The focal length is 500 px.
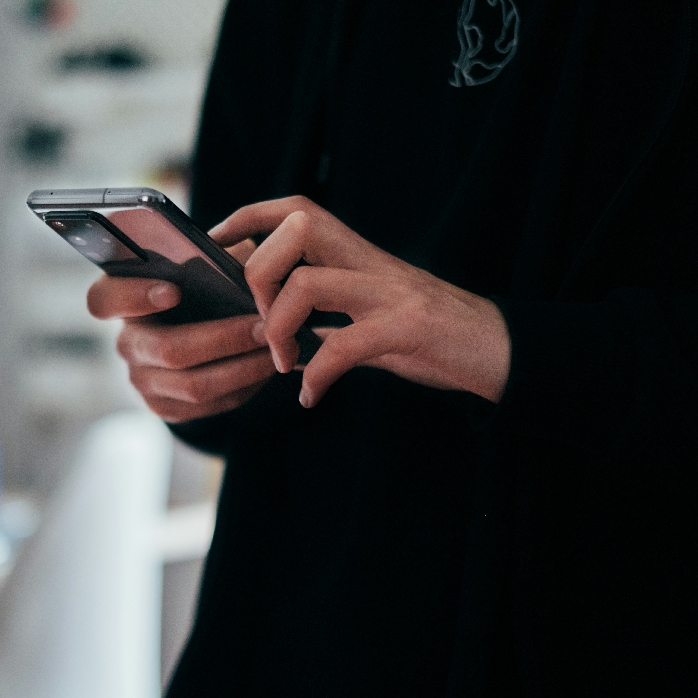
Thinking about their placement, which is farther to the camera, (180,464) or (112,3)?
(112,3)

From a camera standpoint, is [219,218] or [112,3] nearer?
[219,218]

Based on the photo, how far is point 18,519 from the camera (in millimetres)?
2283

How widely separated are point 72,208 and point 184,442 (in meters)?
0.41

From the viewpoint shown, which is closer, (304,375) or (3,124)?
(304,375)

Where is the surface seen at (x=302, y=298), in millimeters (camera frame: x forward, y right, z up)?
(333, -31, 34)

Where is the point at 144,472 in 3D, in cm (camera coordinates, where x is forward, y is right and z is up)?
(149, -61, -37)

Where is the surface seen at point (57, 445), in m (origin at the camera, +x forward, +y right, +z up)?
(2.35, -1.37, -0.46)

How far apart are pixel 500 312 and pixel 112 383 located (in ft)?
9.00

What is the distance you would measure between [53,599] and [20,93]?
2.45m

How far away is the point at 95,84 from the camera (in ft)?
8.18

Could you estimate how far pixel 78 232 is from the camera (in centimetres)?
36

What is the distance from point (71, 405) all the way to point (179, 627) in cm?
183

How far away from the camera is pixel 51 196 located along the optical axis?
333 millimetres

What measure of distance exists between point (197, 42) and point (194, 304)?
253 cm

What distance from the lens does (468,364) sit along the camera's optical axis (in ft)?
1.14

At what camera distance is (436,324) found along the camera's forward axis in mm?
332

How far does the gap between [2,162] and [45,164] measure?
0.60ft

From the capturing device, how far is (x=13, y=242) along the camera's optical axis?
2.50 m

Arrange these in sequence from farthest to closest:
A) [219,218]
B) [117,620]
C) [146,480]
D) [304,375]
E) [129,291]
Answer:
[146,480] > [117,620] > [219,218] > [129,291] > [304,375]

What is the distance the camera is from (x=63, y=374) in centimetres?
266

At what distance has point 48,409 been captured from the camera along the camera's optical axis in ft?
8.74

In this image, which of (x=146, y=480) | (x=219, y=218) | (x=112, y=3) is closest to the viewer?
(x=219, y=218)
